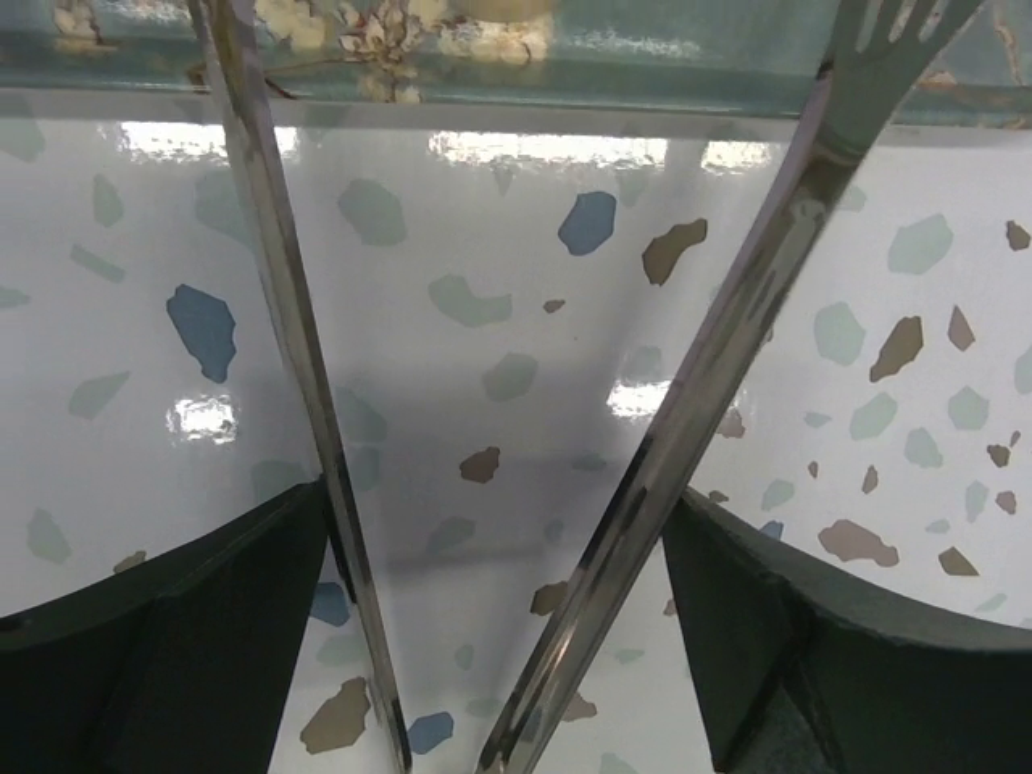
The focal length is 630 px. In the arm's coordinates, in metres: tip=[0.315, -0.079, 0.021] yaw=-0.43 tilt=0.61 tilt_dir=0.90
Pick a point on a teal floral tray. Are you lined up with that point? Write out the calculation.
Teal floral tray: at (729, 57)
Where the gripper would land if it went straight down: (486, 479)
Offset right in the picture ~ 0.054 m
Offset up in the picture ~ 0.098 m
Picture right, in the arm's axes = (cos(yaw), sin(yaw)) = (cos(-0.43), sin(-0.43)) = (0.909, -0.417)
Picture up, in the arm's axes = (-sin(yaw), cos(yaw)) = (0.417, 0.909)
Move = offset right * picture right + offset up * picture up = 0.054 * (0.909, -0.417) + 0.098 * (0.417, 0.909) = (0.090, 0.067) m
New position = tip + move = (0.315, -0.079) + (0.090, 0.067) = (0.405, -0.012) m
Length of the move = sqrt(0.090**2 + 0.067**2) = 0.112 m
Lined up (within 0.02 m)? 0.112 >= 0.02, so no
